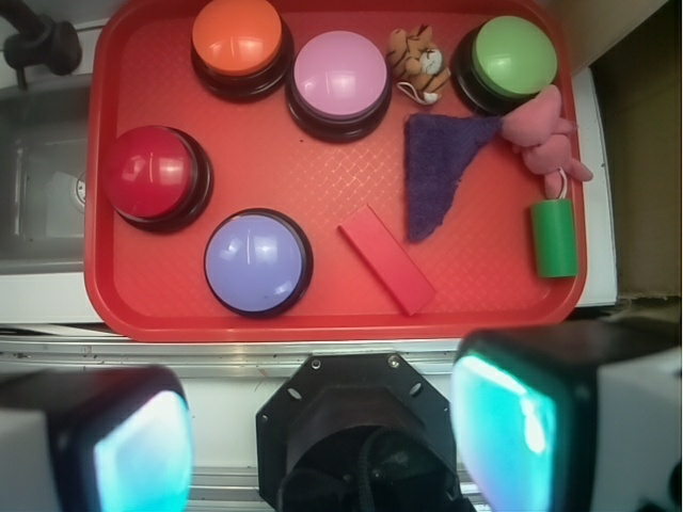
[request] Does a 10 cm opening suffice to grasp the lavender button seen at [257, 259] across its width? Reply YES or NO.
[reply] YES.
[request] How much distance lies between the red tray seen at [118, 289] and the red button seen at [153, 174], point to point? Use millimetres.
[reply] 102 mm.
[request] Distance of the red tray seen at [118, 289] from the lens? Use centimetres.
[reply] 28.3 cm.
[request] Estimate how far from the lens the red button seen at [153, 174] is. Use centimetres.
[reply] 25.2 cm.
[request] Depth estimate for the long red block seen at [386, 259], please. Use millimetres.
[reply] 271 mm.
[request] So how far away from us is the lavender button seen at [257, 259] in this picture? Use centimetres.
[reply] 24.9 cm.
